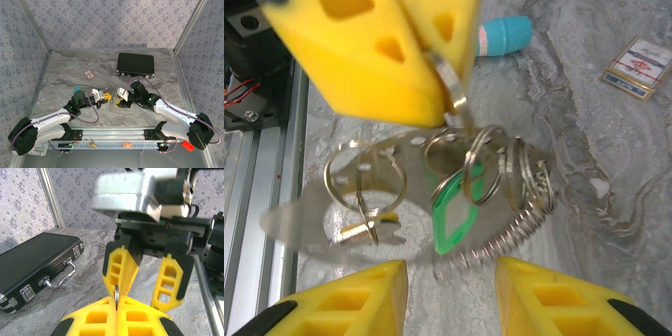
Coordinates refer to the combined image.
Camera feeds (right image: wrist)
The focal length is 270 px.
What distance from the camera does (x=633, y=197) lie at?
263mm

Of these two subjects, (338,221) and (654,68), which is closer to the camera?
(338,221)

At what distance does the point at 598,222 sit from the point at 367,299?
0.244 metres

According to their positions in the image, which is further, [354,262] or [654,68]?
[654,68]

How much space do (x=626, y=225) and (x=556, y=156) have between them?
0.298 feet

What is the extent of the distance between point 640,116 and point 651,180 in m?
0.084

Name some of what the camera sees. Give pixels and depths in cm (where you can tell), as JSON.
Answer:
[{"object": "green key", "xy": [454, 213]}, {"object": "table", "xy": [622, 182], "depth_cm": 27.1}, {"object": "keyring", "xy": [523, 219]}]

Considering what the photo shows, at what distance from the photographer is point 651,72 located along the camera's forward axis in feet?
1.062

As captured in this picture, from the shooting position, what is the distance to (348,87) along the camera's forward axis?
6.2 centimetres

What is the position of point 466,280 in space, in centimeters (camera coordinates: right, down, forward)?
(1.5, 9.4, 22.8)

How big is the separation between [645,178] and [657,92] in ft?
0.437

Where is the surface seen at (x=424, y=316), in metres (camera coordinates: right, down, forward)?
(-0.019, 0.117, 0.214)

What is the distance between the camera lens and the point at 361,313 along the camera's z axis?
0.060 m

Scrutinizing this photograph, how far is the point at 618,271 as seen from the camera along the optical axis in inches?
9.04

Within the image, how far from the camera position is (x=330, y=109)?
0.326 meters

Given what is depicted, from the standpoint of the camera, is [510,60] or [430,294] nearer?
[430,294]

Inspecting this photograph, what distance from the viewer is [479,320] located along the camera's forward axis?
0.213 meters

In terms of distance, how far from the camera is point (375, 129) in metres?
0.309
